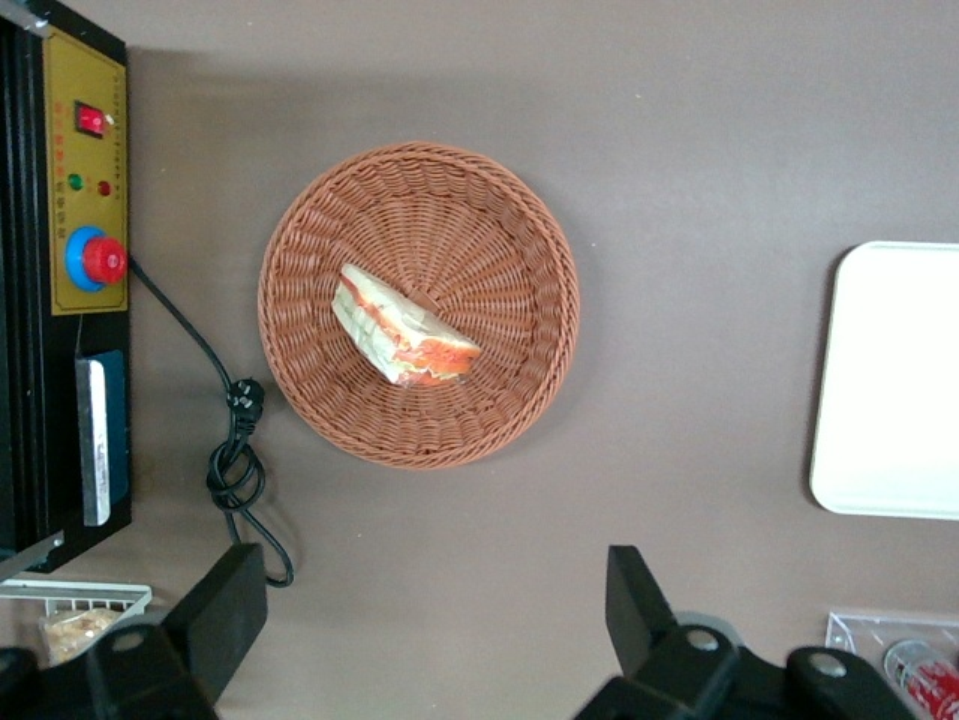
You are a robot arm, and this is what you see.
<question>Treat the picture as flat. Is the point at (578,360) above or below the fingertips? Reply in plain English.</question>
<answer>In the picture, the point at (578,360) is above the fingertips.</answer>
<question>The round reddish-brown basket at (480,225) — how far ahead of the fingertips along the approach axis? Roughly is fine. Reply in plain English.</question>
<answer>The round reddish-brown basket is 41 cm ahead.</answer>
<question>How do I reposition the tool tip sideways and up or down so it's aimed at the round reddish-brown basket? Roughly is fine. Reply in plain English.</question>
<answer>Move 1 cm to the right and 12 cm up.</answer>
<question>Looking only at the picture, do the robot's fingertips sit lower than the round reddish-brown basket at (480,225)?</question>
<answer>Yes.</answer>
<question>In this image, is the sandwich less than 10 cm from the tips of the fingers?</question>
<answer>No.</answer>
